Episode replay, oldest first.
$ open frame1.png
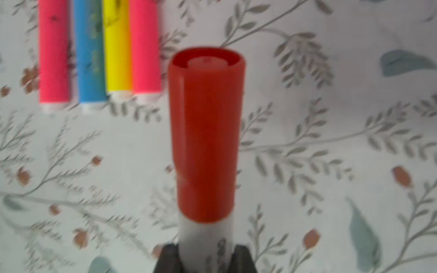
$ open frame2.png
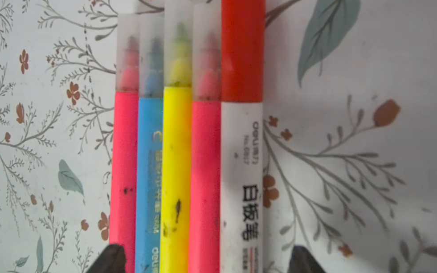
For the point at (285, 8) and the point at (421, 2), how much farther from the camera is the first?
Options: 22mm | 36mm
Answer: 22mm
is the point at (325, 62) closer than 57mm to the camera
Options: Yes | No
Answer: No
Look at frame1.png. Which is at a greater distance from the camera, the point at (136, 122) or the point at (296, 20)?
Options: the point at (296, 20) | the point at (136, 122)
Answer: the point at (136, 122)
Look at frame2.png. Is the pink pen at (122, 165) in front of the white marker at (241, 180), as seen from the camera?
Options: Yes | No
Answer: No
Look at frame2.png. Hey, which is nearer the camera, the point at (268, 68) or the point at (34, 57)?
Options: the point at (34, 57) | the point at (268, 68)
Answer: the point at (268, 68)
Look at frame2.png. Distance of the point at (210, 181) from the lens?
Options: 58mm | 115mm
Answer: 115mm
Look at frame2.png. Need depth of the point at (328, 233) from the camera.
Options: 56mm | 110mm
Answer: 110mm
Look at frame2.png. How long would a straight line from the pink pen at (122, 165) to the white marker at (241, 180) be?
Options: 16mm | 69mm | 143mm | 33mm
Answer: 69mm
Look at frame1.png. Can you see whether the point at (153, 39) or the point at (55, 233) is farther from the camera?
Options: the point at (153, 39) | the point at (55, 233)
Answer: the point at (55, 233)
